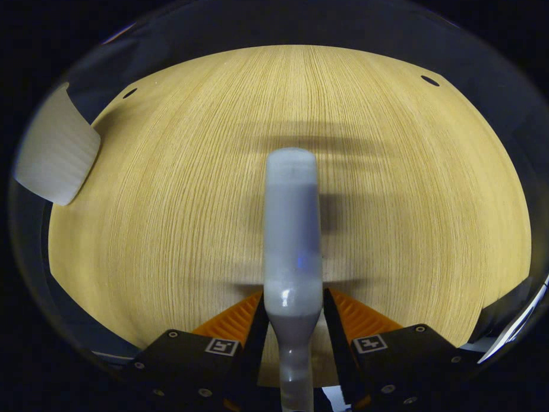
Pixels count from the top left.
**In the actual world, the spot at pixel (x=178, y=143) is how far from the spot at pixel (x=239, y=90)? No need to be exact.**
0.14 meters

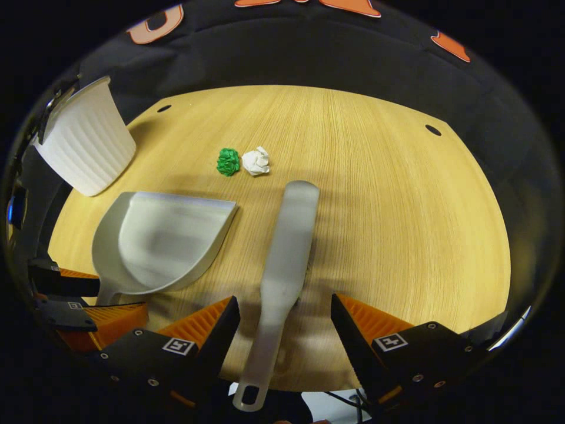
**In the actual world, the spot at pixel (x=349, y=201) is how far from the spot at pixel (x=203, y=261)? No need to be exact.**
0.19 meters

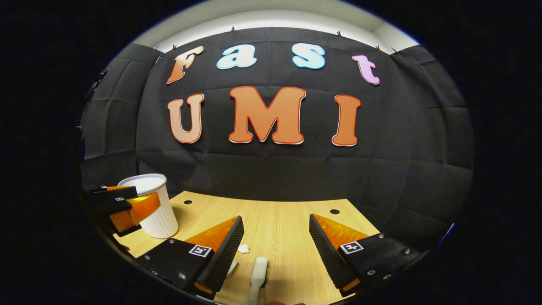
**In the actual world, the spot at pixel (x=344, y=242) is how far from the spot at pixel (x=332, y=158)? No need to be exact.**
0.60 meters

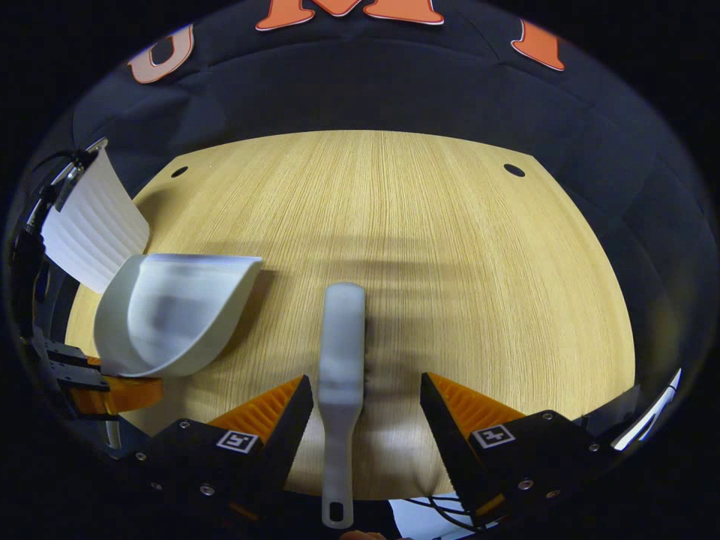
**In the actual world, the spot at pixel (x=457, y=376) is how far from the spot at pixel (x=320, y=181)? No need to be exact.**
0.36 meters

